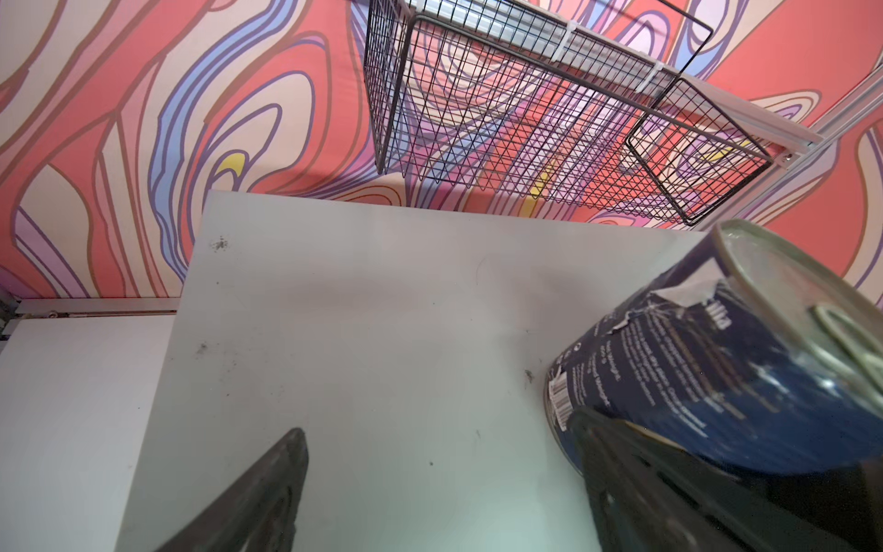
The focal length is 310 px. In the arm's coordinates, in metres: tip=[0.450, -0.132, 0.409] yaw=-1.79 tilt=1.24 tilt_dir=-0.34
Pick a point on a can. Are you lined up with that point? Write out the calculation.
Can: pixel (717, 382)
Spot straight below the gripper: (404, 483)
Error right in the image ≈ 0.077 m
Error up in the image ≈ 0.014 m
Image right, in the arm's axes = (cos(yaw), sin(yaw)) = (cos(-1.79), sin(-1.79)) = (-0.217, -0.976)
Image up, in the arm's axes = (-sin(yaw), cos(yaw)) = (0.976, -0.217)
Move = error right × image right + error up × image up = 0.077 × (-0.217, -0.976) + 0.014 × (0.976, -0.217) = (-0.003, -0.078) m
Target = tip + move = (0.450, -0.132) + (-0.003, -0.078) = (0.447, -0.210) m
Length of the move = √((-0.003)² + (-0.078)²) = 0.078 m
Lined up (within 0.02 m)? 0.078 ≥ 0.02, so no
